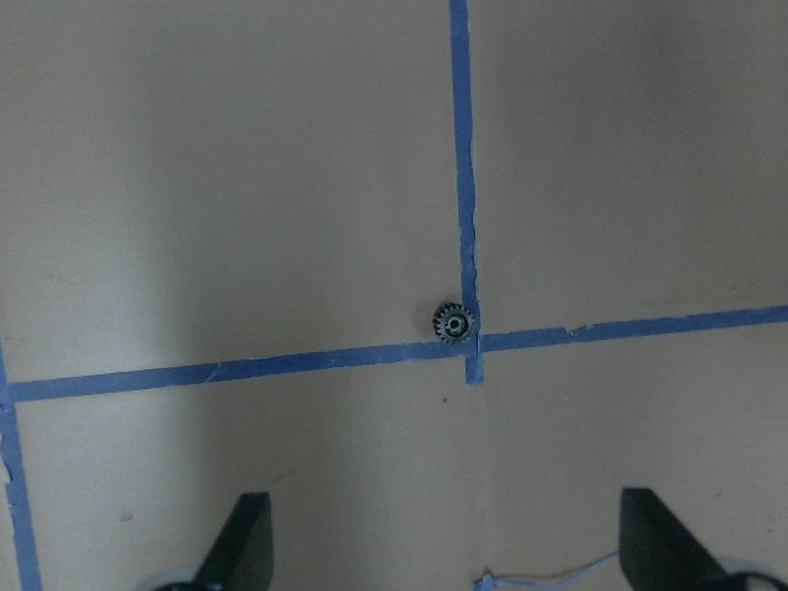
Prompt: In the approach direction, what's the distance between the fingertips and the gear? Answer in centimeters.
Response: 15.5 centimetres

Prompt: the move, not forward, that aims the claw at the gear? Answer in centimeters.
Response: right: 1.6 centimetres and up: 2.8 centimetres

